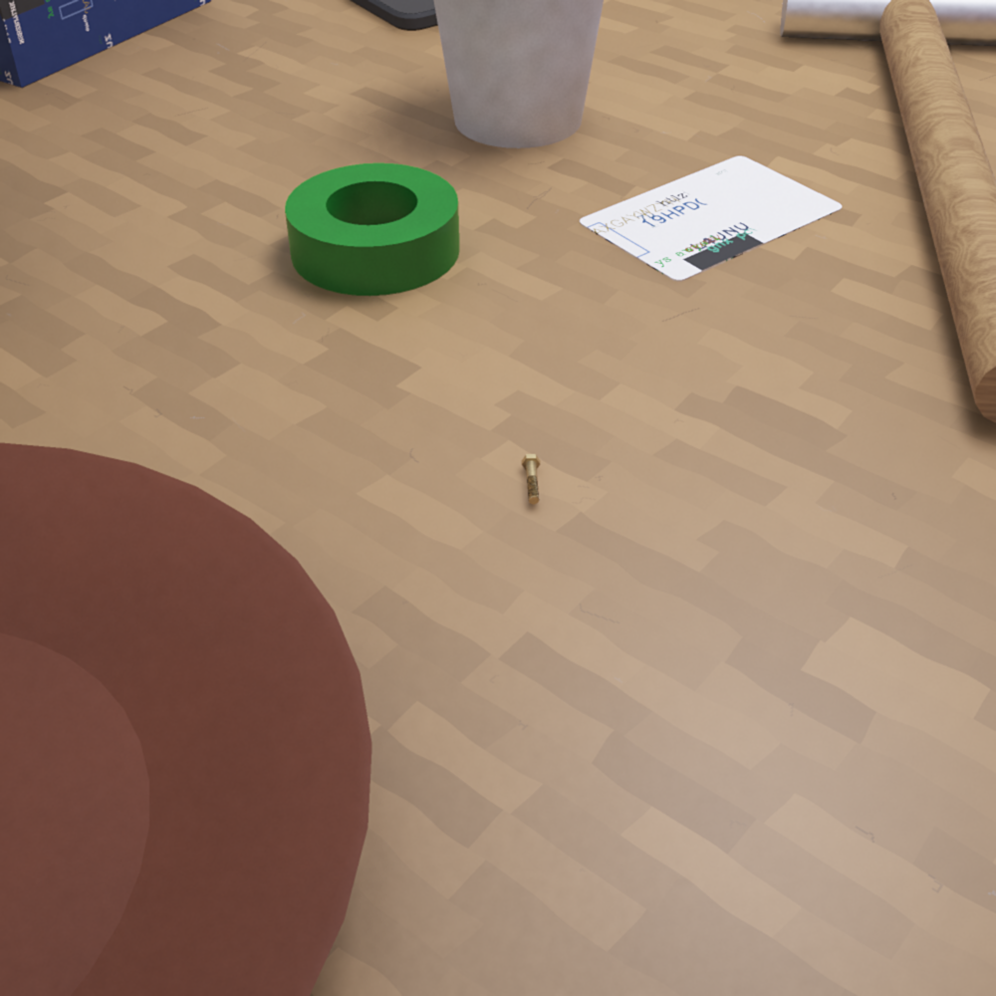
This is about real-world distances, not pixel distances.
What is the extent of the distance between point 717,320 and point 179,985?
27.0cm

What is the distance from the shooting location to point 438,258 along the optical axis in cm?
43.0

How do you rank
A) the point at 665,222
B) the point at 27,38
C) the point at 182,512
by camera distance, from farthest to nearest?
the point at 27,38 → the point at 665,222 → the point at 182,512

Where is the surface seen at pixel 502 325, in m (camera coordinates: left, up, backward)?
(-0.001, 0.057, -0.413)

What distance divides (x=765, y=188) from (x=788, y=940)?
1.031 feet

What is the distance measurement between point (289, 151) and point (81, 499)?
0.24 metres

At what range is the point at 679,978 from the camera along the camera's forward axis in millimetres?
242

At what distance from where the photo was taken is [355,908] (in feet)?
0.83

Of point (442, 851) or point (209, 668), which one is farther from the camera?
point (209, 668)

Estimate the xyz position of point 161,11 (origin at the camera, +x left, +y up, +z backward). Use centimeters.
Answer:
(16.3, 23.6, -60.9)

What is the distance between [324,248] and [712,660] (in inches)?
7.92

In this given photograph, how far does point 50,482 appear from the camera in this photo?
1.060 feet

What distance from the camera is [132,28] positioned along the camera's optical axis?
0.60 meters

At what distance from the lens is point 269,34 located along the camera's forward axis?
60.3 cm

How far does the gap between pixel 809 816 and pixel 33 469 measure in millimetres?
210

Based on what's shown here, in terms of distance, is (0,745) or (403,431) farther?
(403,431)

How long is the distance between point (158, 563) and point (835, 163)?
1.065ft

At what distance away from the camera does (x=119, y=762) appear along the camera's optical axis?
10.87 inches

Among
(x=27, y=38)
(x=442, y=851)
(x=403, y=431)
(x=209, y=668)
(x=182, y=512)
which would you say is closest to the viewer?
(x=442, y=851)

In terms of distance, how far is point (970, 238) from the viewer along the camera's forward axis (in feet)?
1.33

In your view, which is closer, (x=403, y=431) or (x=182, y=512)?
(x=182, y=512)

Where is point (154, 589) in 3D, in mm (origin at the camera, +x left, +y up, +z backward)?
(83, -22, -304)

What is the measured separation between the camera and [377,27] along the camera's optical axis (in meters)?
0.61
